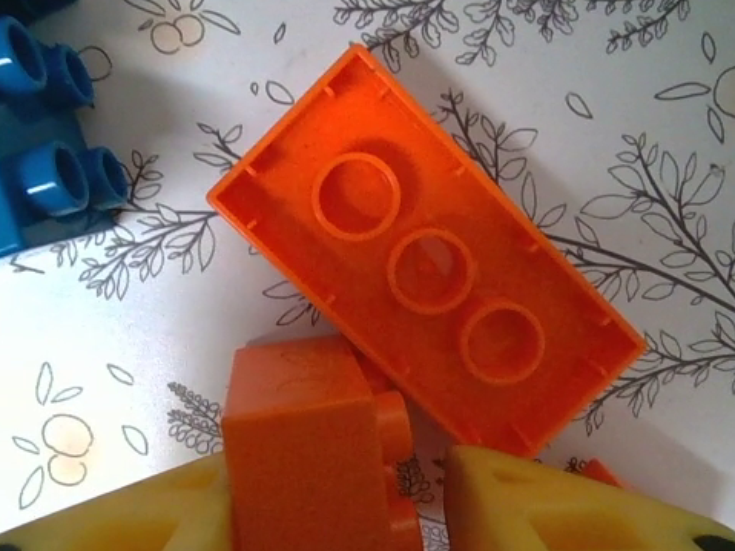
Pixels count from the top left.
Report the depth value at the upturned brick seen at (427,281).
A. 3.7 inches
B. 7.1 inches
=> A. 3.7 inches
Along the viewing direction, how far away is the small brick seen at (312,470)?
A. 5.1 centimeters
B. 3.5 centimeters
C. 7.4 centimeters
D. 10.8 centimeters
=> C. 7.4 centimeters
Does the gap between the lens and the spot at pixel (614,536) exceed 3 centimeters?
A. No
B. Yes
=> B. Yes
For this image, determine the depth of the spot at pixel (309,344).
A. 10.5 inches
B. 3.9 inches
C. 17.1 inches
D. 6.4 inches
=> B. 3.9 inches
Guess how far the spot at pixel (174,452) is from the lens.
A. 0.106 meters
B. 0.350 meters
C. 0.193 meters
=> A. 0.106 meters
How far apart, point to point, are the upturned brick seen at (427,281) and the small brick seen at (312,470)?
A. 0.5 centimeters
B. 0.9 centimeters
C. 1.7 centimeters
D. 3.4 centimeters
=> D. 3.4 centimeters
